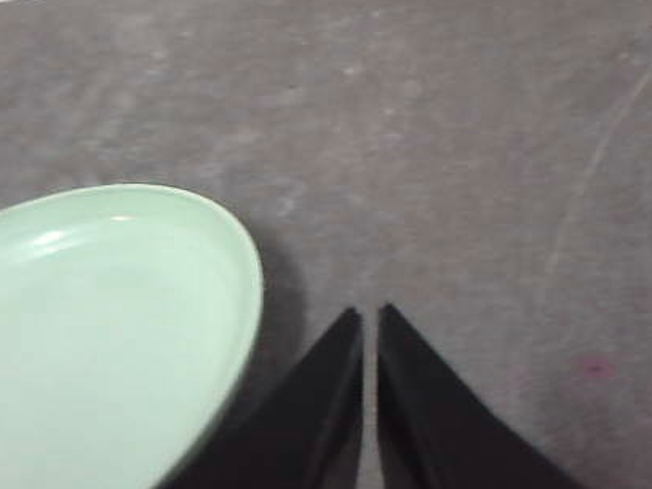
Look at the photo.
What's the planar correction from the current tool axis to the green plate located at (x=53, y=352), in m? left: 0.13 meters, down: 0.11 meters
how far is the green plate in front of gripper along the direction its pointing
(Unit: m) 0.15 meters
